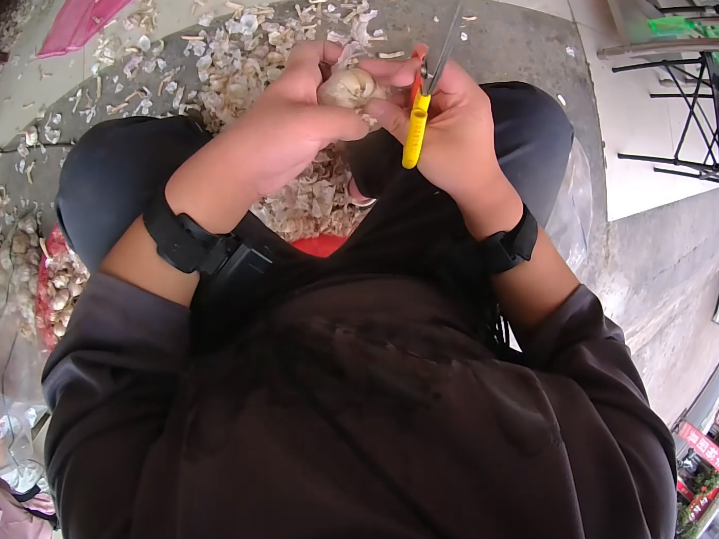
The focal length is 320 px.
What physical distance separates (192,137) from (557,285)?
1.274 feet

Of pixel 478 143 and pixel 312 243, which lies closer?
pixel 478 143

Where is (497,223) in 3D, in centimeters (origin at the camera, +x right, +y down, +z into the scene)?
(11.5, -3.9, 24.7)

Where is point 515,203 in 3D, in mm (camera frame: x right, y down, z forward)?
(133, -58, 245)

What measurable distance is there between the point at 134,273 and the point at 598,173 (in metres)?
1.278

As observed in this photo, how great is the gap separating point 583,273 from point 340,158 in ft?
3.132

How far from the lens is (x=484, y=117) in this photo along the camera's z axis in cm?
20.2

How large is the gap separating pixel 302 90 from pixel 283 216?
493 millimetres

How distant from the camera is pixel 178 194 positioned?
185 millimetres

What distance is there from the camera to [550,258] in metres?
0.257

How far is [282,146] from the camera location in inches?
7.30

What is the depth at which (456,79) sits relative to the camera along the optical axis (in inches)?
7.46

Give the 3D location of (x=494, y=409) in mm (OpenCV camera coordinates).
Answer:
(74, 77, 150)

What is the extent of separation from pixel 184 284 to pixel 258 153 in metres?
0.115

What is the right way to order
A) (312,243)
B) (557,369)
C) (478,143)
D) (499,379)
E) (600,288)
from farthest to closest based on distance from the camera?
(600,288)
(312,243)
(557,369)
(478,143)
(499,379)

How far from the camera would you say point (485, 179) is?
227mm

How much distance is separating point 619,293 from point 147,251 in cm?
162.4

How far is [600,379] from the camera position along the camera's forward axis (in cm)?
18.5

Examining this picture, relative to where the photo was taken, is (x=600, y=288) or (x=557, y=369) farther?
(x=600, y=288)

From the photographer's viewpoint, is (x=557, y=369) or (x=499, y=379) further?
(x=557, y=369)

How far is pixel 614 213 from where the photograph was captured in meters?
0.930

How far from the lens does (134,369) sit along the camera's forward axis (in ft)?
0.603

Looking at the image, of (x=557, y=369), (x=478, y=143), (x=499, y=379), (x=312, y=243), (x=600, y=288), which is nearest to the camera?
(x=499, y=379)
